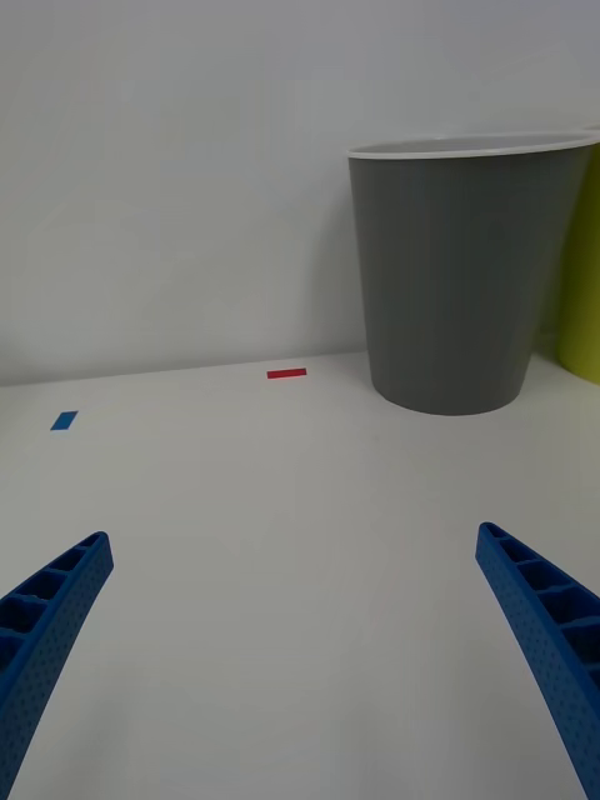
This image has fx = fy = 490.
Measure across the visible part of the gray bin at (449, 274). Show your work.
True size ~ 27.7 cm
Opposite edges: (472, 135), (499, 407)
Size in pixels = sqrt((499 - 472)**2 + (407 - 135)**2) = 273 px
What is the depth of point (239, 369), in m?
0.600
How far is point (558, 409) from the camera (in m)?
0.465
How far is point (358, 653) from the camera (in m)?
0.269
